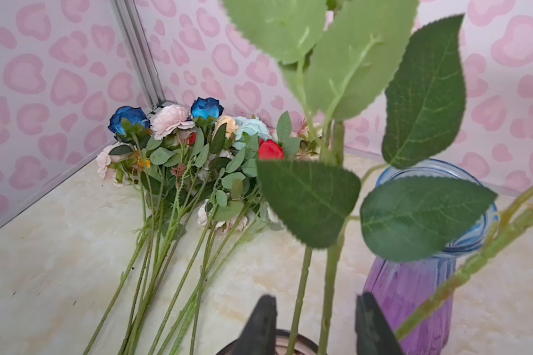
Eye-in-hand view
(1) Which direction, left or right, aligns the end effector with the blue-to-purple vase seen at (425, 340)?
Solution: Should be right.
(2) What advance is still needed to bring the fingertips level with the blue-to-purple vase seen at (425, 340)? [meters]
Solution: Still 0.138 meters.
